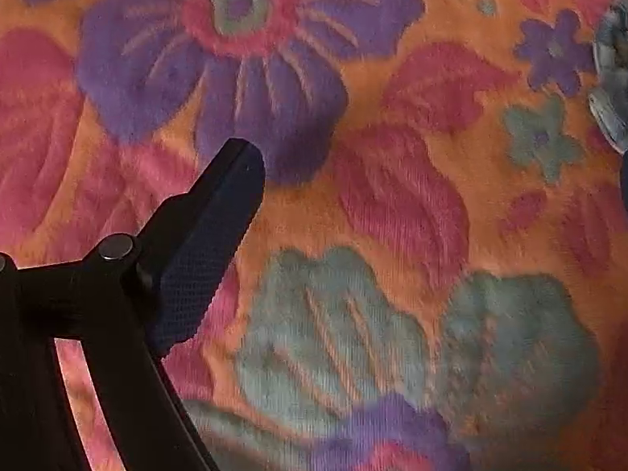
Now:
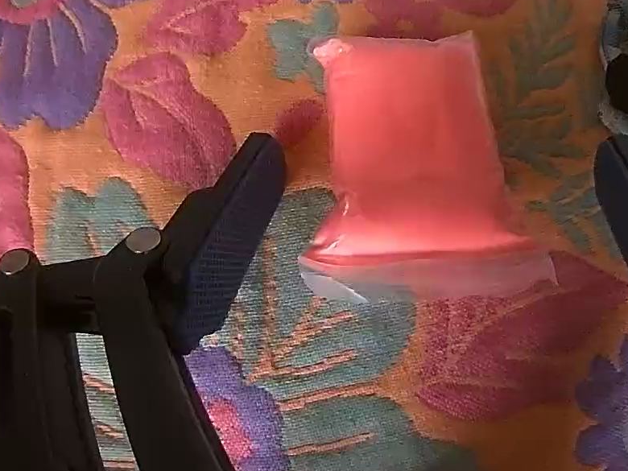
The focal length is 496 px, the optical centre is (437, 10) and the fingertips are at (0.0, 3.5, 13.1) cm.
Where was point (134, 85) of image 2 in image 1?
[369, 153]
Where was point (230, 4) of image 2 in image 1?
[468, 81]
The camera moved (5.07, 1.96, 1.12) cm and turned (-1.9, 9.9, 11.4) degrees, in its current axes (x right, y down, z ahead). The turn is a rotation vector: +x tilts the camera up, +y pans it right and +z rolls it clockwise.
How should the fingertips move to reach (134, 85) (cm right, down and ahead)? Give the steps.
In image 1: (369, 153)
Lens distortion: too large to triangulate
Depth by eye ≈ 11.9 cm
Right of the camera ≈ -8.5 cm
Down from the camera ≈ 2.1 cm
Offset = (right, down, depth) - fingertips = (-8.5, 2.1, 11.9) - (0.0, 3.5, 13.1) = (-8.5, -1.4, -1.2) cm
Would closing now pinch that exact spot? no
